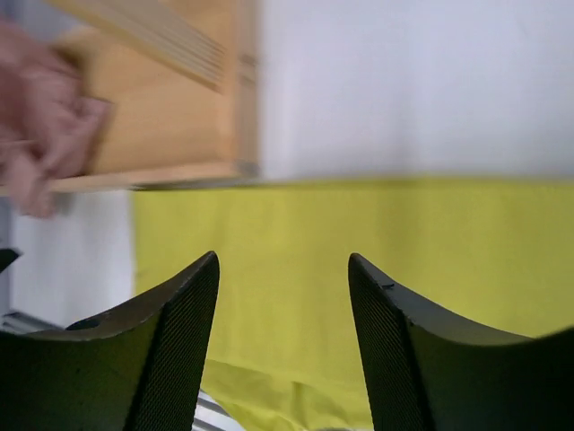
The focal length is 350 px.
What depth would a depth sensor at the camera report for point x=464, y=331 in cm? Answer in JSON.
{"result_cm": 7}
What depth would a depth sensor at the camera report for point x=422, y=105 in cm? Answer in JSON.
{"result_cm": 32}
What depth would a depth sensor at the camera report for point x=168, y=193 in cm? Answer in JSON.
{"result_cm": 44}
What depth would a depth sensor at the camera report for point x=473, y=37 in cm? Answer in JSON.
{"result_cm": 30}
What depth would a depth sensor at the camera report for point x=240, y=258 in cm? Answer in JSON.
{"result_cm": 40}
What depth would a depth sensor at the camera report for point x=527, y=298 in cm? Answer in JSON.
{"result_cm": 26}
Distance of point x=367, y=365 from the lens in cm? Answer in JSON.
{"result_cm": 11}
